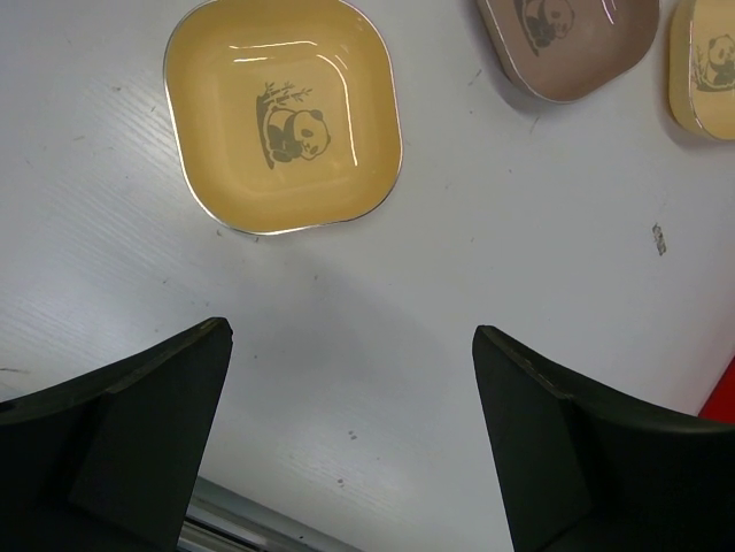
How far in front of the tool tip does the brown-pink dish @ column 569, row 40 sit along the approach axis, ignoring sideways offset?
A) 19.3 cm B) 30.3 cm C) 47.6 cm D) 12.3 cm
B) 30.3 cm
What is the forward (approach-axis) distance from the jaw tips to the yellow dish @ column 285, row 113?
A) 20.6 cm B) 44.5 cm
A) 20.6 cm
Should the TCP slide left or right to align with the yellow dish @ column 285, row 113?
A) right B) left
B) left
What left-right shift would put the TCP in line with the brown-pink dish @ column 569, row 40?
A) 16.8 cm to the right B) 16.8 cm to the left
A) 16.8 cm to the right
